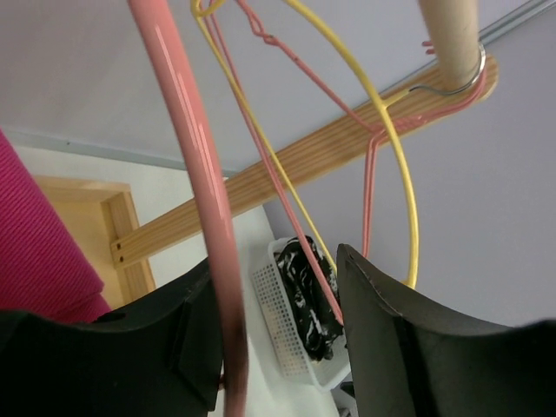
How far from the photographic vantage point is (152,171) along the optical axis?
28.83 inches

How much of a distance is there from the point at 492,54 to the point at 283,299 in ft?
2.39

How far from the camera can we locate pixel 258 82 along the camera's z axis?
2.167 feet

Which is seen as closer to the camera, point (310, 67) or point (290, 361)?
point (310, 67)

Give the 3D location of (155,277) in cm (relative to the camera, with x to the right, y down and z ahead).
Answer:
(-23.3, 12.6, 62.3)

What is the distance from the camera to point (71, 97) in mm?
516

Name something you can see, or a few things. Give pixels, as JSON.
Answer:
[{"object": "salmon-pink hanger", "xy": [195, 174]}]

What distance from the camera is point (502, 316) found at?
29.50 inches

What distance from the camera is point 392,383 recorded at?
0.235 feet

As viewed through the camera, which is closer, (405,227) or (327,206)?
(405,227)

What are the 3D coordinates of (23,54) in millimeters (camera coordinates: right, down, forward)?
(-325, -194, 422)

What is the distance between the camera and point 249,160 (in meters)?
0.99

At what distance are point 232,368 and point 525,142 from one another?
85.7cm

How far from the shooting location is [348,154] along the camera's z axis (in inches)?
13.74

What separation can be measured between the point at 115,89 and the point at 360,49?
1.523ft

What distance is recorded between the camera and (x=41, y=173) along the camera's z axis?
0.53m

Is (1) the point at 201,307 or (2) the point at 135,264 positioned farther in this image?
(2) the point at 135,264

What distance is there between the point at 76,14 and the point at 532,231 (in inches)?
35.02
